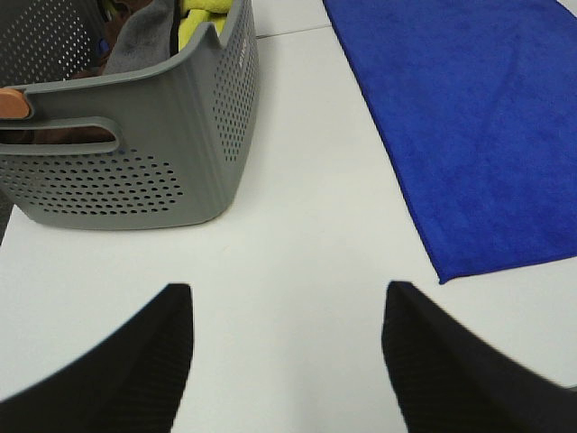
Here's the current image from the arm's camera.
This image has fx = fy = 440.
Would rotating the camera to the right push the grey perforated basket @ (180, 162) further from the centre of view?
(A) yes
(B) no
A

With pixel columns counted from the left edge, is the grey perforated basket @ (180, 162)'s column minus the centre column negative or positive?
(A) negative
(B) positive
A

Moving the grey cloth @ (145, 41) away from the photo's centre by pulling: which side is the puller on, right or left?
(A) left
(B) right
A

